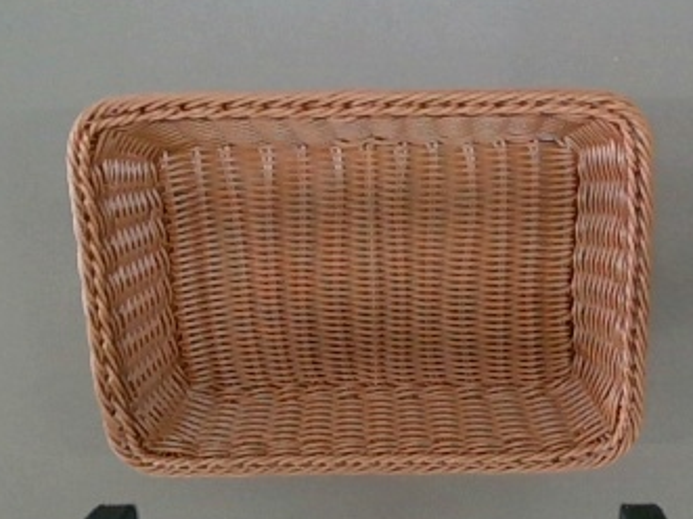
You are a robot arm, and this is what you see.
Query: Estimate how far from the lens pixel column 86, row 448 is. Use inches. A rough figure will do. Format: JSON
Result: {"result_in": 24}
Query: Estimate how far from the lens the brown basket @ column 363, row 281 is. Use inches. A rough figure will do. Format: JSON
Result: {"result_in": 22}
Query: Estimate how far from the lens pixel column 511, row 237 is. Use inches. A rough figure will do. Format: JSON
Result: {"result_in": 21}
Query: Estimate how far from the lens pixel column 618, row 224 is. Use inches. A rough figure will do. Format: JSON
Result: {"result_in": 19}
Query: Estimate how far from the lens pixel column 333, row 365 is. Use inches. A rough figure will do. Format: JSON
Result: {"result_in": 23}
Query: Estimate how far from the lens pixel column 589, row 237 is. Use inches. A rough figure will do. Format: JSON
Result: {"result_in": 20}
